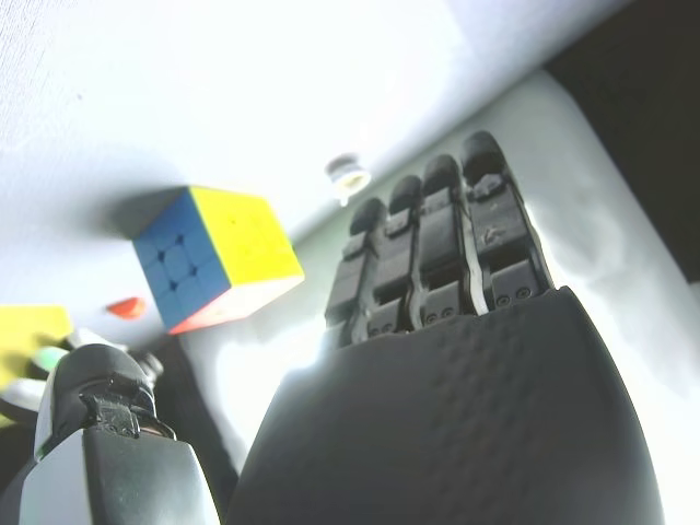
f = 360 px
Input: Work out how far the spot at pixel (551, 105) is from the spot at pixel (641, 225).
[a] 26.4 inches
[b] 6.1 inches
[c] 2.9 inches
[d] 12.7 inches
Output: b
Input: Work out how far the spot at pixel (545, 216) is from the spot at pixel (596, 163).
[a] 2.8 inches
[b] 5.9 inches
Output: a
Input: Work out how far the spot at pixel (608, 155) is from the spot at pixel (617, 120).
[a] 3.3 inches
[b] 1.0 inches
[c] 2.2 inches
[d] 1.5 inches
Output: d
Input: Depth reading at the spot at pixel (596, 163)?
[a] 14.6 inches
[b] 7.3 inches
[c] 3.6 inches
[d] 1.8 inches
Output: a
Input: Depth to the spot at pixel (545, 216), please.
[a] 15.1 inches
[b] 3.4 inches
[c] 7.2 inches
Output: a
